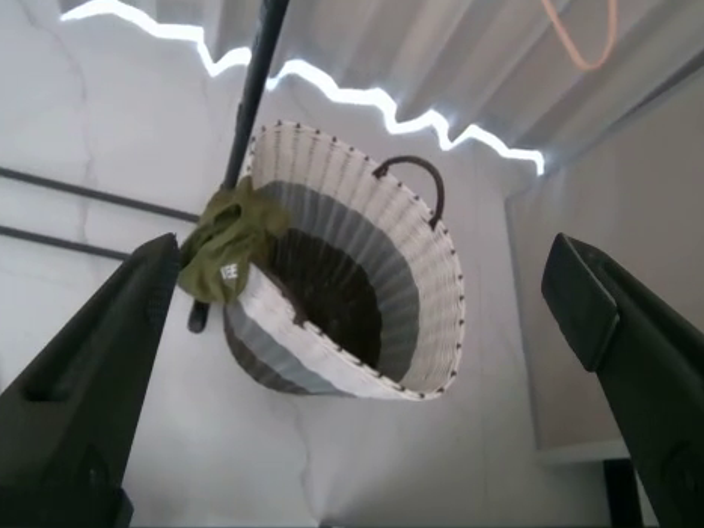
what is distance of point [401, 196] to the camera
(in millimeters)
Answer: 871 mm.
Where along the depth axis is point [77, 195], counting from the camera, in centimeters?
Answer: 111.5 cm.
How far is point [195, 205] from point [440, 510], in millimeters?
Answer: 933 mm.
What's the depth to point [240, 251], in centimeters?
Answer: 68.4 cm.
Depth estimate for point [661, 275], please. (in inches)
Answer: 43.5 in.
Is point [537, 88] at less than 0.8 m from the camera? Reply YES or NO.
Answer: NO.
